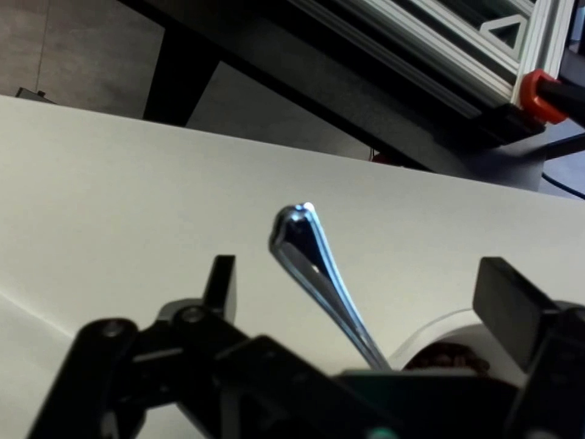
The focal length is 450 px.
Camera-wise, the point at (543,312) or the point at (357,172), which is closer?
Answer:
the point at (543,312)
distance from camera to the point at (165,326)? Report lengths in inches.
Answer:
~4.5 inches
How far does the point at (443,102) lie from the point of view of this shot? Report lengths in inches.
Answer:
~13.4 inches
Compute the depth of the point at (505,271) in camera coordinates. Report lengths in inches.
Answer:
~5.7 inches
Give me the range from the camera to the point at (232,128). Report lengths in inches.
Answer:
~44.3 inches
